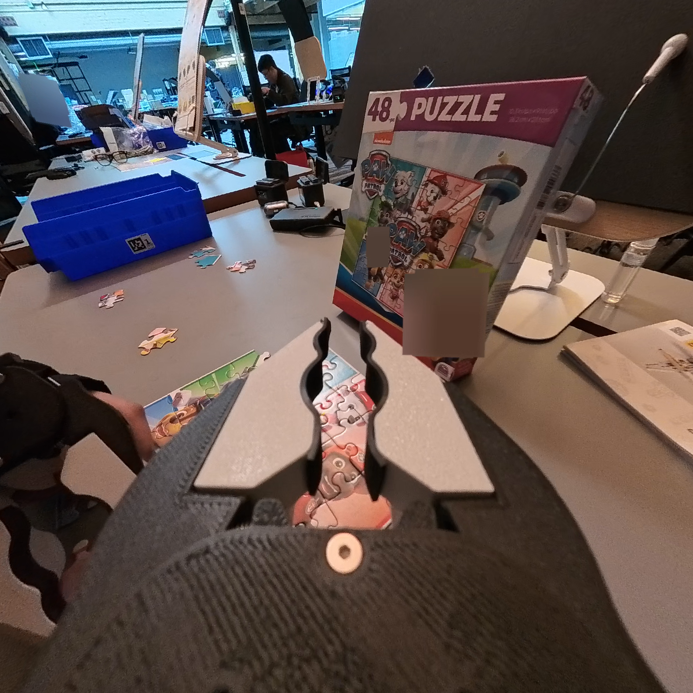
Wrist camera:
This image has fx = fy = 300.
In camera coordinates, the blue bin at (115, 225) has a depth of 20.6 in.
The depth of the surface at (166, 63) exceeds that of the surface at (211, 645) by 192.8 in.
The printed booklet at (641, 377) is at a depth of 10.1 in.
